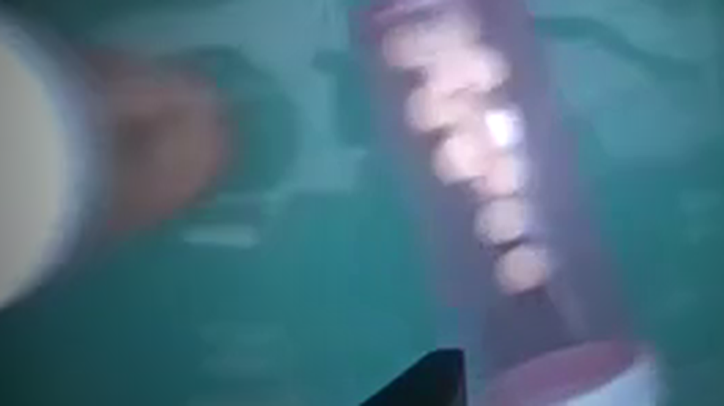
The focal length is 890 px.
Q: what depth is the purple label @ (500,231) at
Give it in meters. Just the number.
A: 0.129
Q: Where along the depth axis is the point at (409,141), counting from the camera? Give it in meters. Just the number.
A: 0.134
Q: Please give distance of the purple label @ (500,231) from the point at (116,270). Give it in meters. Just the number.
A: 0.057
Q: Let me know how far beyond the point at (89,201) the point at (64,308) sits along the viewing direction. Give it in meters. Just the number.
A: 0.058
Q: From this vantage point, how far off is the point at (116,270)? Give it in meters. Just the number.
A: 0.140
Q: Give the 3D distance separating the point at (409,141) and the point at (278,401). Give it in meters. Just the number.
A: 0.046
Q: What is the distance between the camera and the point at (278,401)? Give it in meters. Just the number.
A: 0.142
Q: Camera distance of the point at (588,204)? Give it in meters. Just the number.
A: 0.133
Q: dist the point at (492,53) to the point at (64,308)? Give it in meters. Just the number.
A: 0.073
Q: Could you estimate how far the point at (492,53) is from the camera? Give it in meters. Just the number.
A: 0.128
